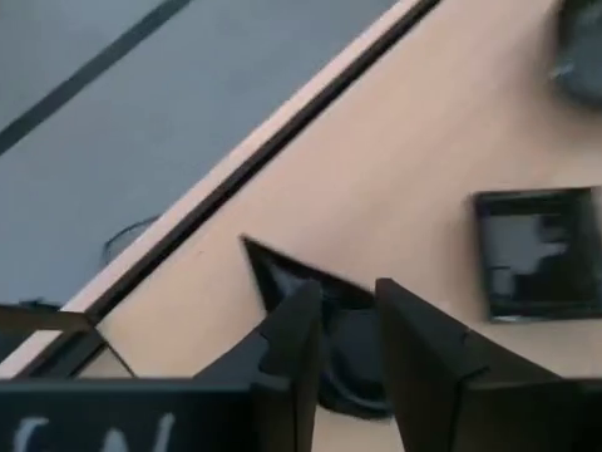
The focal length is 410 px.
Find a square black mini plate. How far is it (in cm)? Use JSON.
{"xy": [548, 271], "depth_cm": 18.9}
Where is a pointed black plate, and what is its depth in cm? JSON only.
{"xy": [353, 388], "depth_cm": 17.5}
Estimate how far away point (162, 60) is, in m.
1.308
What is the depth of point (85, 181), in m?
1.196
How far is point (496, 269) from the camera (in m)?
0.190
